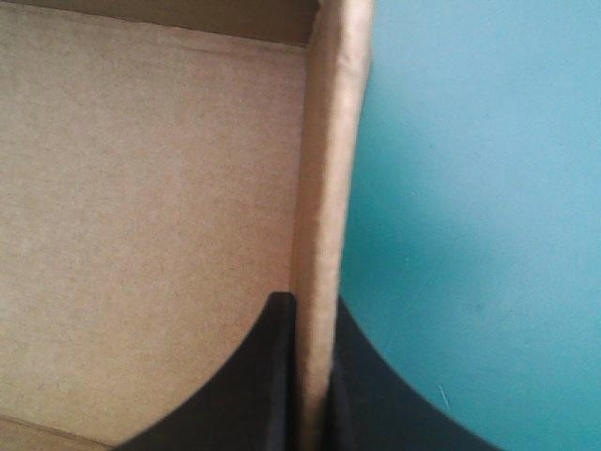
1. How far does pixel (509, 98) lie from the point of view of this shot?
I'd say 160 millimeters.
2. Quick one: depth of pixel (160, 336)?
About 186 millimeters.
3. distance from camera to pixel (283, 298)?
About 114 millimeters.
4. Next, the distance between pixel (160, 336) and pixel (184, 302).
The distance is about 18 millimeters.
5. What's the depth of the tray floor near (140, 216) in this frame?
Maybe 180 millimeters.
